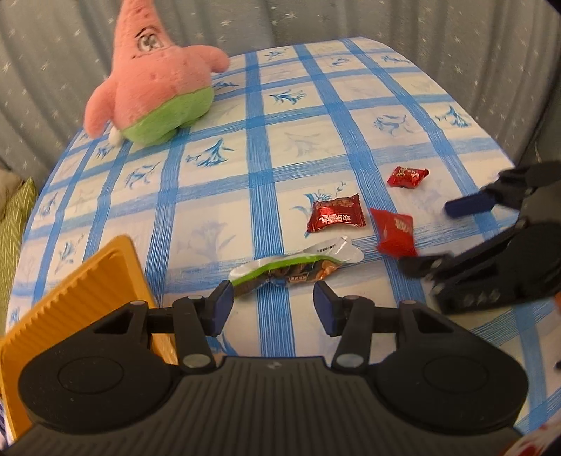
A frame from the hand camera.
1. For the spot at (154, 48) and the spot at (360, 54), whose distance to the camera is larger?
A. the spot at (360, 54)
B. the spot at (154, 48)
A
2. Okay, the spot at (394, 199) versus the spot at (448, 274): which one's closer to the camera?
A. the spot at (448, 274)
B. the spot at (394, 199)
A
3. What is the depth value of the spot at (250, 180)?
A. 468 millimeters
B. 296 millimeters
C. 188 millimeters
D. 738 millimeters
B
4. What's the camera depth reading for the spot at (399, 315)?
A. 82 millimeters
B. 46 millimeters
A
5. Along the viewing direction, how far away is the spot at (302, 389)?
A. 51 millimeters
B. 73 millimeters
A
6. Judging from the image, how far is the spot at (448, 274) from the spot at (399, 315)?
A. 55 millimeters
B. 79 millimeters
B
